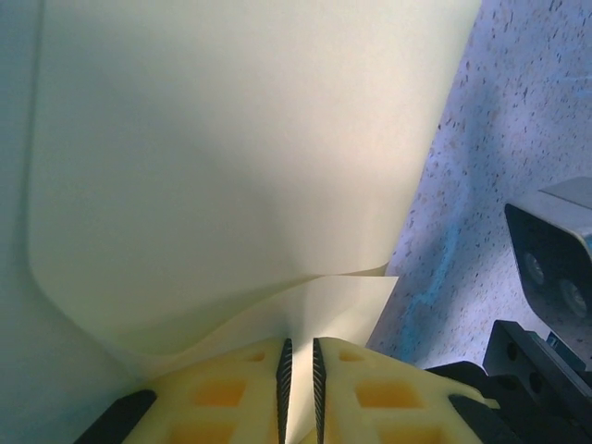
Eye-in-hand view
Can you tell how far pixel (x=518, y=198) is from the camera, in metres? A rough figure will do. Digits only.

0.11

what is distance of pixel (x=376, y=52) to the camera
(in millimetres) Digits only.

81

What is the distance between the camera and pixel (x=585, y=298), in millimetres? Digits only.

87

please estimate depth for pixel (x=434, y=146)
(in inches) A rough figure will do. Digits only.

4

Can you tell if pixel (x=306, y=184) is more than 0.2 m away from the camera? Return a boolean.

false

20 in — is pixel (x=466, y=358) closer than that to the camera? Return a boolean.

true

